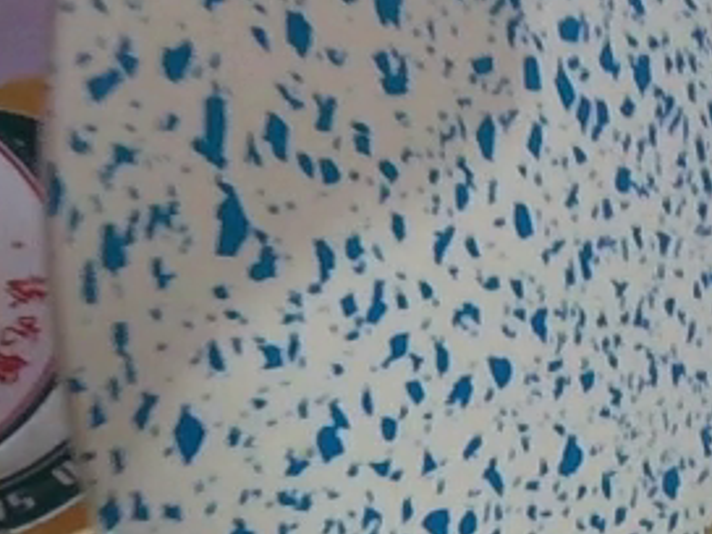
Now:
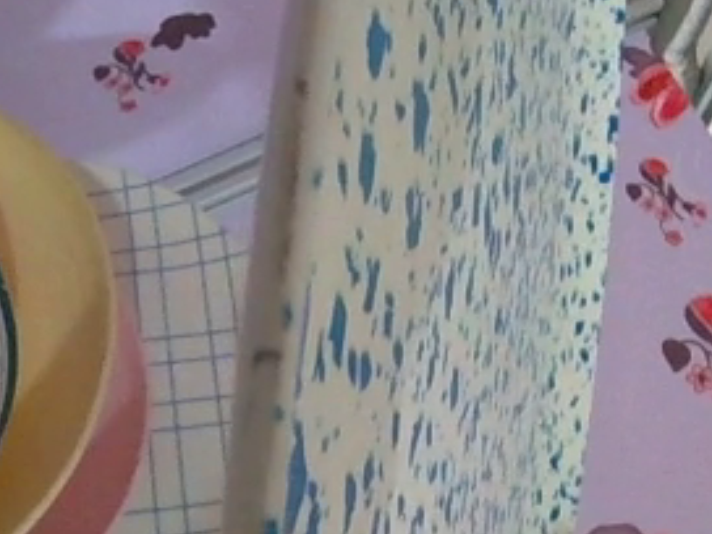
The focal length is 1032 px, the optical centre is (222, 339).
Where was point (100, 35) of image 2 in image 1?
hidden
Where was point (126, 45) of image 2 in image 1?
hidden
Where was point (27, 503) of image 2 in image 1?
hidden
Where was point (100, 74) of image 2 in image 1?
hidden
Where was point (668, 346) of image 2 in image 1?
out of view
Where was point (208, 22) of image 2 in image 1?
out of view
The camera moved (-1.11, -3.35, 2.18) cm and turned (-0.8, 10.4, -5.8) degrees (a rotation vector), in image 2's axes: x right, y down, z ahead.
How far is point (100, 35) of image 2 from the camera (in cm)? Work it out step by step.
In image 1: hidden, so can't triangulate
Depth by eye ≈ 61.3 cm
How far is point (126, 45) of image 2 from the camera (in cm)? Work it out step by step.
In image 1: hidden, so can't triangulate
Depth by eye ≈ 63.0 cm
